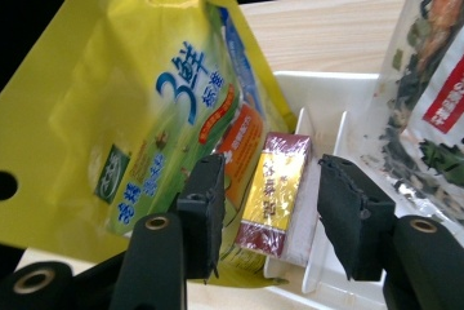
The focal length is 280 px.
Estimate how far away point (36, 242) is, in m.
0.07
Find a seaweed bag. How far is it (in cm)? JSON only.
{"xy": [462, 116], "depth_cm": 12.2}
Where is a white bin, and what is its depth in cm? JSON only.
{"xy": [331, 97], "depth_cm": 19.8}
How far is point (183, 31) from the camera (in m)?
0.11
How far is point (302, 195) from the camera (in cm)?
13.8
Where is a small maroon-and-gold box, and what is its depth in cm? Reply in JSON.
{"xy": [275, 194], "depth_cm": 13.1}
